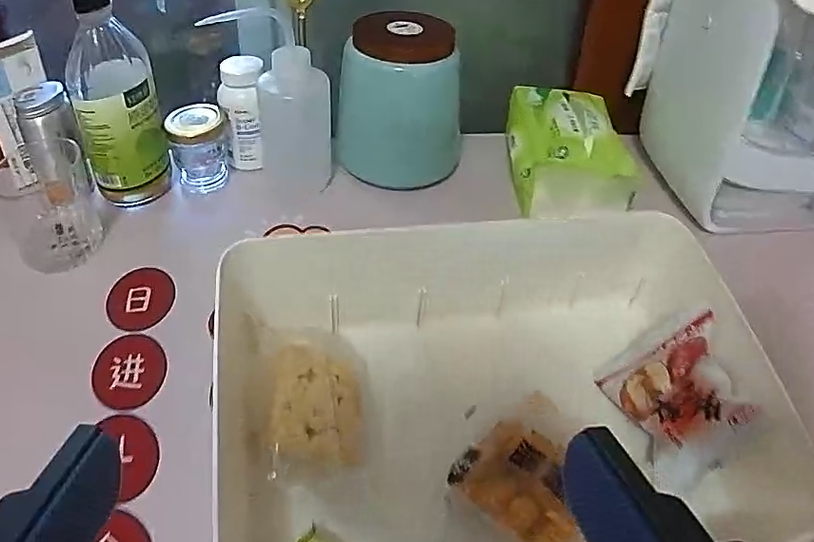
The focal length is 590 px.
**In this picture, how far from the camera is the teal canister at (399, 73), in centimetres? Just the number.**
44.3

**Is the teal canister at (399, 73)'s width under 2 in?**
No.

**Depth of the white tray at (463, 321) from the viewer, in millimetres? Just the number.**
412

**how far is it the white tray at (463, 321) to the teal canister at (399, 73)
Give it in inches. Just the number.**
7.9

